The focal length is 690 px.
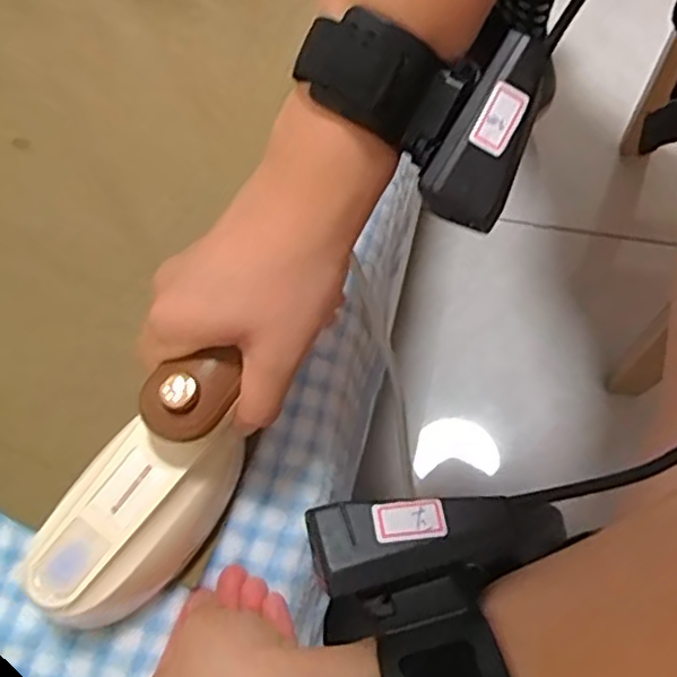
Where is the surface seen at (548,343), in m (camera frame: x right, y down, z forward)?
(0.260, 0.006, 0.855)

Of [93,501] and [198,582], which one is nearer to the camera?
[93,501]

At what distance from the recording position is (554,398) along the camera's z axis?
0.823 metres

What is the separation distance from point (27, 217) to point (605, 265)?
74.7 centimetres

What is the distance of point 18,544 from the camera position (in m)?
0.333

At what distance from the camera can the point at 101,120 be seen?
43.1 centimetres

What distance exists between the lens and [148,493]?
0.976 ft

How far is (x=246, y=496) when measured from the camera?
35.0 cm

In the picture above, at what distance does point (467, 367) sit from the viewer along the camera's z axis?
2.823ft

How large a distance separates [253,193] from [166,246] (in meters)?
0.126

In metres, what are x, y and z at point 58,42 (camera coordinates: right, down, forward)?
(-0.189, -0.200, 0.464)

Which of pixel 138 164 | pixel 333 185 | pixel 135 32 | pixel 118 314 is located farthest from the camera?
pixel 135 32

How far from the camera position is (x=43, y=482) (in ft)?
1.134

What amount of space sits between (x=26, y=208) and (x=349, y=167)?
0.244 metres

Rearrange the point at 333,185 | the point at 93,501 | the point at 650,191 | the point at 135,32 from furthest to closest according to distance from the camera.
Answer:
the point at 650,191 > the point at 135,32 > the point at 93,501 > the point at 333,185

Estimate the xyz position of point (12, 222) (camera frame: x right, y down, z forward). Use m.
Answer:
(-0.192, -0.069, 0.404)

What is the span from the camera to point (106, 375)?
36.3cm

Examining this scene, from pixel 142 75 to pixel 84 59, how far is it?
48mm

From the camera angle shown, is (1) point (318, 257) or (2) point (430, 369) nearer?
(1) point (318, 257)

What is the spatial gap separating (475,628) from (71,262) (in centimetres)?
29.6

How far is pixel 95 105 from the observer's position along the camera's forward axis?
0.437 m

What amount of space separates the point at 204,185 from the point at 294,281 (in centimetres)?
16.2

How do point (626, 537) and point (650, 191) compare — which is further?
point (650, 191)
